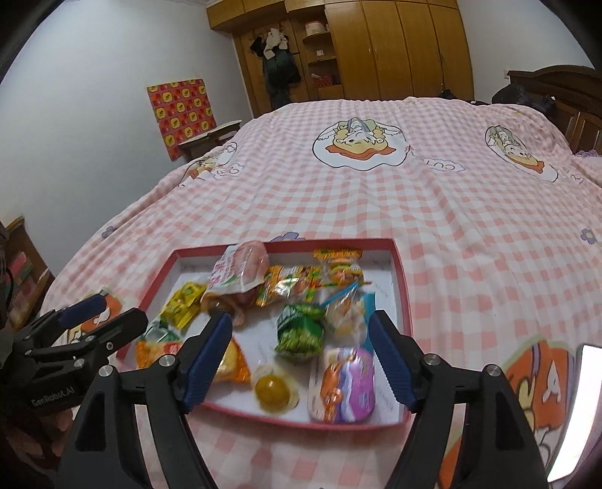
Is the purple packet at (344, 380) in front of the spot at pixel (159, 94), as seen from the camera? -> yes
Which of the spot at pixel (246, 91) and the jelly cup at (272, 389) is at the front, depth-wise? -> The jelly cup at (272, 389) is nearer.
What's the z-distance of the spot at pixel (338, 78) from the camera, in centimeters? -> That's 233.4 centimeters.
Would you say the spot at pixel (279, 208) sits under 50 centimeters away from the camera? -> yes
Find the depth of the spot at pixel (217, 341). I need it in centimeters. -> It's roughly 9.3 centimeters from the lens.
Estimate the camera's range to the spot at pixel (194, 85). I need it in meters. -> Roughly 1.832 meters.
